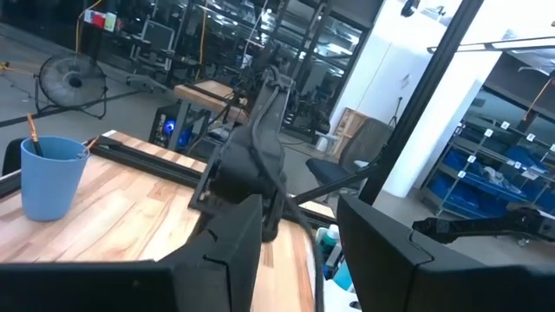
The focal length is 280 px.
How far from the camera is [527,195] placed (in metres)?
4.221

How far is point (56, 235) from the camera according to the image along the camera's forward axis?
440mm

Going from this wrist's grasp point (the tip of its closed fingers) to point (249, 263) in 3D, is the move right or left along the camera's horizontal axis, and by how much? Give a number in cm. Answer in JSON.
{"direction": "left", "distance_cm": 1.8}

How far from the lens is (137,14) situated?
4.007 metres

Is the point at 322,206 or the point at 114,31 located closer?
the point at 322,206

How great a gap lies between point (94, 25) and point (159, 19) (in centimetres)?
91.8

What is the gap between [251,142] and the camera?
287 millimetres

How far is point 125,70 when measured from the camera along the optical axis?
436.4 cm

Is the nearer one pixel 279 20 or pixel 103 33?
pixel 103 33

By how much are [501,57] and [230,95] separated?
4.780 meters

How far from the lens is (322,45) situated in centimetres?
464.1

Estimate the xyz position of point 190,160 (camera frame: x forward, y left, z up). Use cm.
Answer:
(88.4, 28.0, -0.6)

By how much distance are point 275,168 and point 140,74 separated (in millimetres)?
4824

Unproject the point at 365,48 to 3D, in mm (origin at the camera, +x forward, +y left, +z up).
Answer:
(4420, -1362, 1749)

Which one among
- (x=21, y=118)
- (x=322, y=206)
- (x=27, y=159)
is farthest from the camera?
(x=21, y=118)

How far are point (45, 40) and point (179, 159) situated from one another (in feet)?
16.165

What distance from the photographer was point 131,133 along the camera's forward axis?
9.389ft

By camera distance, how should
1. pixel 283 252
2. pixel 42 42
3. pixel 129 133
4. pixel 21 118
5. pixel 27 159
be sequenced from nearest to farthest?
pixel 27 159
pixel 283 252
pixel 21 118
pixel 129 133
pixel 42 42

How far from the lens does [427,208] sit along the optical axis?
4.535 metres

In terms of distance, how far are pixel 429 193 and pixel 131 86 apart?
5.068m

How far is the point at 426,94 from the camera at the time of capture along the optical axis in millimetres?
685

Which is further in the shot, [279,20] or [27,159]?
[279,20]

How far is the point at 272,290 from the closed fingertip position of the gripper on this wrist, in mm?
465

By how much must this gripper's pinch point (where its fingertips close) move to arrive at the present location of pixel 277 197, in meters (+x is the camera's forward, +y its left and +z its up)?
(0.162, 0.011, -0.018)

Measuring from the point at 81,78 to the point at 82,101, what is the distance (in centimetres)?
23.3

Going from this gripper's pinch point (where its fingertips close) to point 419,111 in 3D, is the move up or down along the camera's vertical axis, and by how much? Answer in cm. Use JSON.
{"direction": "up", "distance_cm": 13.7}

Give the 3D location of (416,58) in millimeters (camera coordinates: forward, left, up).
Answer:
(4329, -2131, 1556)
